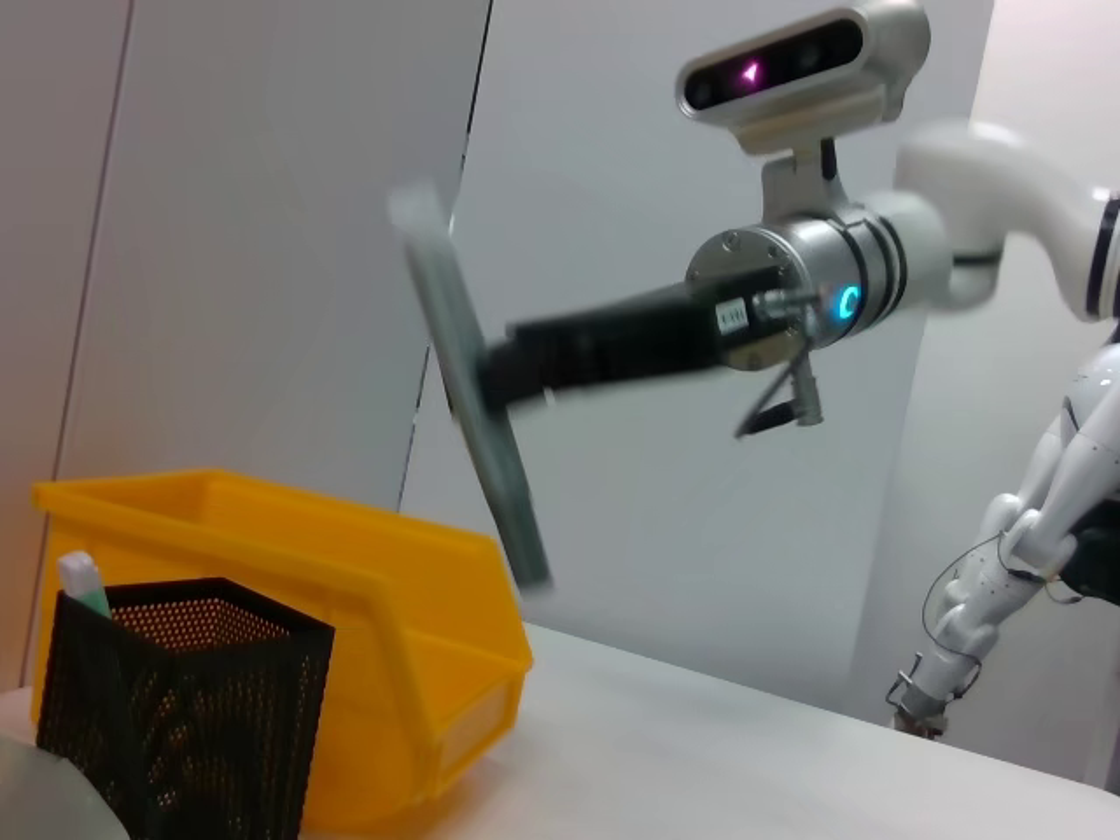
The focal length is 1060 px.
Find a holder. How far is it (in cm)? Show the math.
Pixel: (175, 709)
Endpoints: (44, 689), (318, 730)
Size in the image = sqrt((318 - 44)**2 + (730 - 689)**2) = 277 px
True size ~ 9.7 cm
Depth = focal length * true size / size in the image = 1060 * 9.7 / 277 = 37.1 cm
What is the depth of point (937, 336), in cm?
250.5
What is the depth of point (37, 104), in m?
0.505
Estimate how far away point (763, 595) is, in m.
0.873
